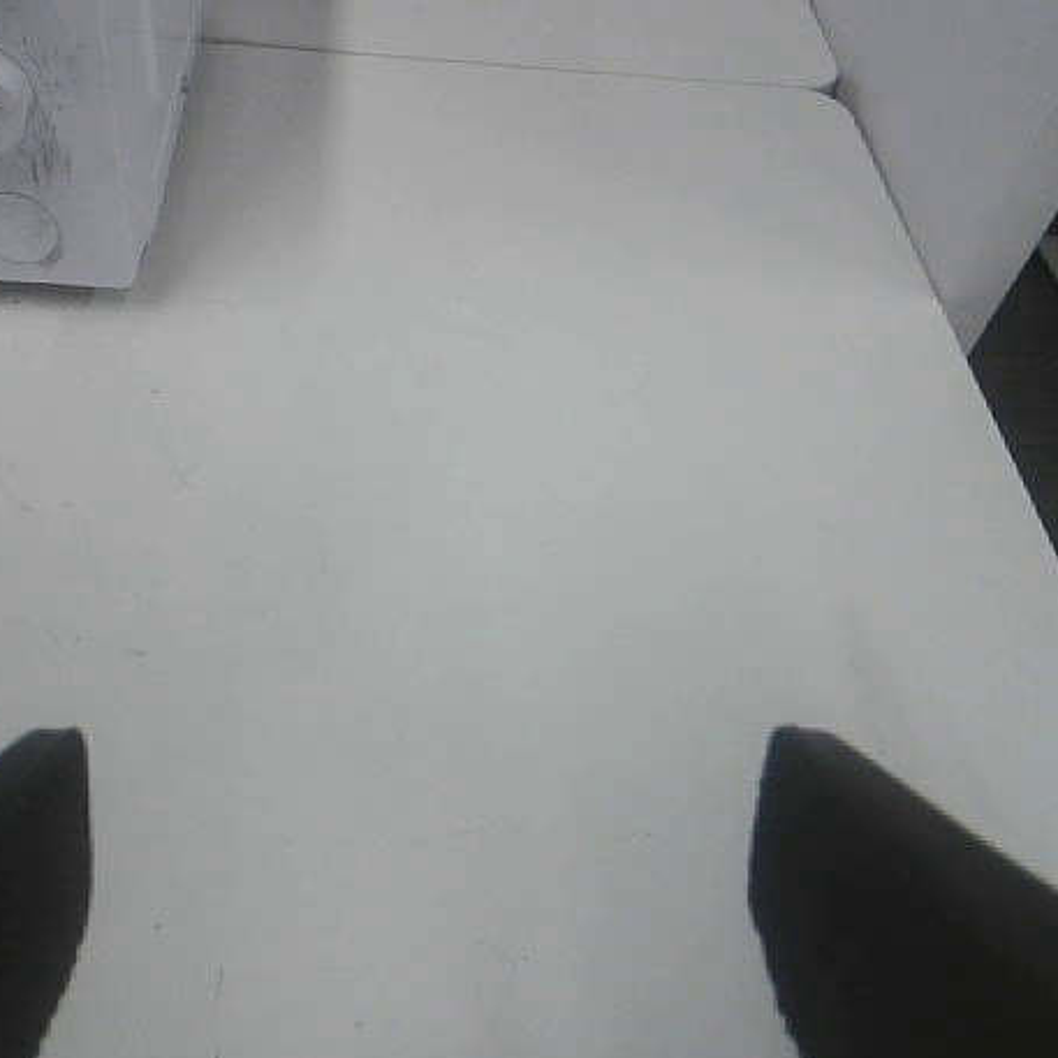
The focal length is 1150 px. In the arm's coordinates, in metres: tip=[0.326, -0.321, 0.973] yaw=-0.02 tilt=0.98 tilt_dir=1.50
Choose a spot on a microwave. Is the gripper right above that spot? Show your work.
Microwave: at (3, 128)
Where the gripper would land: below the picture
Error right in the picture ≈ -0.137 m
Error up in the picture ≈ 0.320 m
Picture right, in the arm's axes = (cos(yaw), sin(yaw)) = (cos(-0.02), sin(-0.02)) = (1.000, -0.020)
Picture up, in the arm's axes = (-sin(yaw), cos(yaw)) = (0.020, 1.000)
Move = error right × picture right + error up × picture up = -0.137 × (1.000, -0.020) + 0.320 × (0.020, 1.000) = (-0.131, 0.323) m
Goal = tip + move = (0.326, -0.321) + (-0.131, 0.323) = (0.195, 0.002) m
Length of the move = √((-0.131)² + 0.323²) = 0.349 m
Lined up (within 0.02 m)? 0.349 ≥ 0.02, so no
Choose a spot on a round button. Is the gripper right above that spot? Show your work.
Round button: at (15, 225)
Where the gripper would land: below the picture
Error right in the picture ≈ -0.146 m
Error up in the picture ≈ 0.331 m
Picture right, in the arm's axes = (cos(yaw), sin(yaw)) = (cos(-0.02), sin(-0.02)) = (1.000, -0.020)
Picture up, in the arm's axes = (-sin(yaw), cos(yaw)) = (0.020, 1.000)
Move = error right × picture right + error up × picture up = -0.146 × (1.000, -0.020) + 0.331 × (0.020, 1.000) = (-0.139, 0.334) m
Goal = tip + move = (0.326, -0.321) + (-0.139, 0.334) = (0.187, 0.013) m
Length of the move = √((-0.139)² + 0.334²) = 0.362 m
Lined up (within 0.02 m)? 0.362 ≥ 0.02, so no
